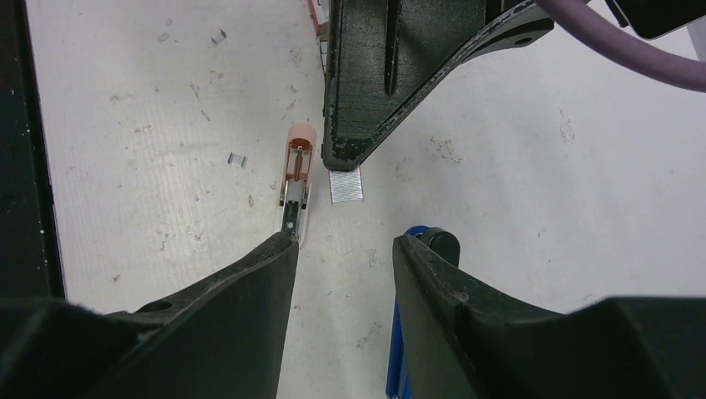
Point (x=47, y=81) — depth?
31.1 cm.
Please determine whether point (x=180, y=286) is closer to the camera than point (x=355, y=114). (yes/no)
No.
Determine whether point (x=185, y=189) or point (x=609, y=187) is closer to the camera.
Point (x=185, y=189).
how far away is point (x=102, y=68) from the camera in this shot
32.0 cm.
